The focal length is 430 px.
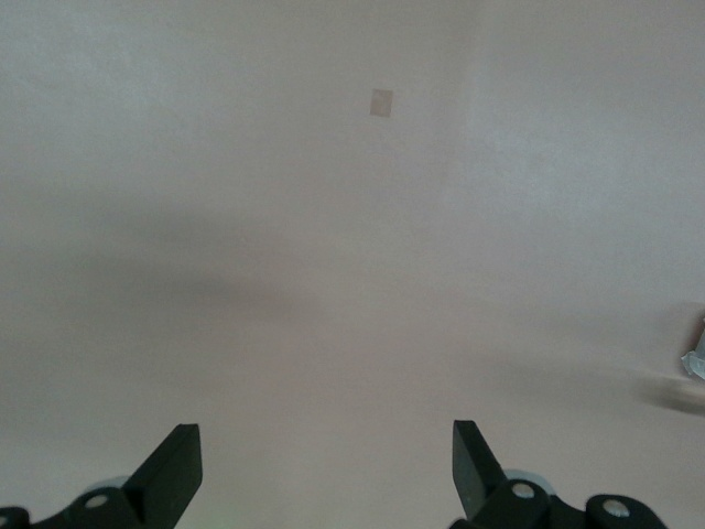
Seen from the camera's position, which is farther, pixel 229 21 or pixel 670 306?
pixel 670 306

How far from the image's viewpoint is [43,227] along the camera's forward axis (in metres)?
0.519

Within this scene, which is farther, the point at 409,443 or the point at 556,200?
the point at 409,443

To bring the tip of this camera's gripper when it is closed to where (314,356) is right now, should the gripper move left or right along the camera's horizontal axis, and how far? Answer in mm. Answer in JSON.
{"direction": "left", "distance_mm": 44}

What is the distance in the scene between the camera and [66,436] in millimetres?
578

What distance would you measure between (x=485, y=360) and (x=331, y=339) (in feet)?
0.671

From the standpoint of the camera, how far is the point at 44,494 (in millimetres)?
596

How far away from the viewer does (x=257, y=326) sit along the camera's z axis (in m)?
0.548

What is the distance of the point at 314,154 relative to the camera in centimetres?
50.4

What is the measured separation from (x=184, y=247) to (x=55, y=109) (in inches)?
8.35

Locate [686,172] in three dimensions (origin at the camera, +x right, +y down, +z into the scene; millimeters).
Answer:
(401, -117, 513)

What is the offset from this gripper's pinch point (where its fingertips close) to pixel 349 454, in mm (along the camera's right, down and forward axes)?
(2, 194, 424)

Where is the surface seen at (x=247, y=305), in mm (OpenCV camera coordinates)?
(-138, 46, 542)

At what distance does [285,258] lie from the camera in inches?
20.86

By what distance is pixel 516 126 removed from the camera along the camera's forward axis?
500 millimetres

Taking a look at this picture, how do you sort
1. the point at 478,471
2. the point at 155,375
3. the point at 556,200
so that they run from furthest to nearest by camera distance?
the point at 155,375, the point at 556,200, the point at 478,471

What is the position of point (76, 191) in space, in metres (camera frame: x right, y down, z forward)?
(-0.337, -0.094, 0.510)

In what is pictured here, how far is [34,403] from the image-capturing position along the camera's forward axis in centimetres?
56.8

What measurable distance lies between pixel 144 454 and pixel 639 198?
2.389 ft

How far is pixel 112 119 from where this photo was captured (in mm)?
494

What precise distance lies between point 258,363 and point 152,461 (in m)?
0.446

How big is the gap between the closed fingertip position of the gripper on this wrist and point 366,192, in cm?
38.3

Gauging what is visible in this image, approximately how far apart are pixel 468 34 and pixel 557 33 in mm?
102

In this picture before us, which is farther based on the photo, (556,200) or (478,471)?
(556,200)

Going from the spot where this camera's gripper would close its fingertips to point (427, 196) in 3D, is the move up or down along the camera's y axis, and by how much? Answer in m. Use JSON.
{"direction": "up", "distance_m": 0.150}

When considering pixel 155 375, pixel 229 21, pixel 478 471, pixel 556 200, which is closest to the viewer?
pixel 478 471

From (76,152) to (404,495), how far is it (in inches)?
24.29
